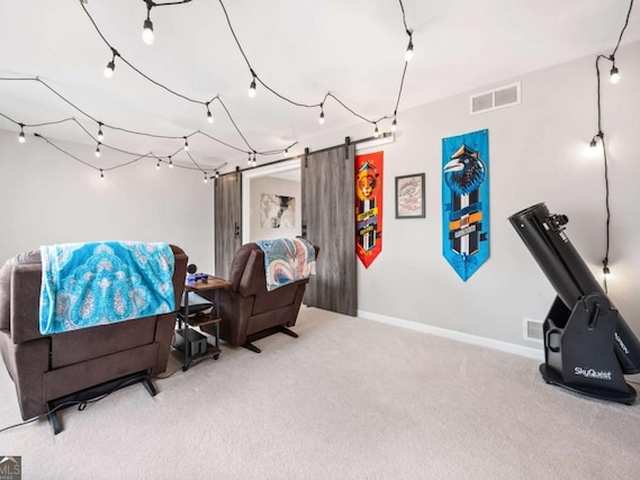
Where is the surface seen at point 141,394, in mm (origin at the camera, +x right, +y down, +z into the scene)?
(-1223, 1051, 1903)

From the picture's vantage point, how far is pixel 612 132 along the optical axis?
228 centimetres

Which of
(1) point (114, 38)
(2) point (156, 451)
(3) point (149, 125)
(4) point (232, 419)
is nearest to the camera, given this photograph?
(2) point (156, 451)

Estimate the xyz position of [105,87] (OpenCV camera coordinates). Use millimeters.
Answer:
(-2071, -1472, 2670)

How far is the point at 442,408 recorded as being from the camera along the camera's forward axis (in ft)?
6.04

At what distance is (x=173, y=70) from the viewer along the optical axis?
2424 millimetres

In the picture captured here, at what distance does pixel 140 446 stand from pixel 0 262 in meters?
4.07

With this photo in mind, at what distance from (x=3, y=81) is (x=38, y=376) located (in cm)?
276

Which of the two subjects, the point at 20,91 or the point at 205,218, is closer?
the point at 20,91

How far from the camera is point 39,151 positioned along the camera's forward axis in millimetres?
3916

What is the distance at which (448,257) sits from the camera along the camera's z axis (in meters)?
3.03

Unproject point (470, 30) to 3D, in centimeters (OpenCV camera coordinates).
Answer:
(106, -147, 205)

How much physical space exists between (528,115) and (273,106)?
97.5 inches

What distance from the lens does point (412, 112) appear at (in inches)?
129

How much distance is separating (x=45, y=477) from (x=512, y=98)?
4.07 metres

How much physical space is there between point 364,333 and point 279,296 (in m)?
1.06

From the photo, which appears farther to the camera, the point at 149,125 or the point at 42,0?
the point at 149,125

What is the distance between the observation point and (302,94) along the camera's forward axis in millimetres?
2954

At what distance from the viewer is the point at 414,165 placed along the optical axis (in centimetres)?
326

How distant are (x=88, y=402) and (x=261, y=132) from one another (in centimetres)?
348

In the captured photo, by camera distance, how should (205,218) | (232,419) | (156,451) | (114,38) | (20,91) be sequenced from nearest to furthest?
(156,451)
(232,419)
(114,38)
(20,91)
(205,218)

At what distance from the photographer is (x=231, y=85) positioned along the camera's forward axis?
273 centimetres

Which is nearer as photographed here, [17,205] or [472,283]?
[472,283]
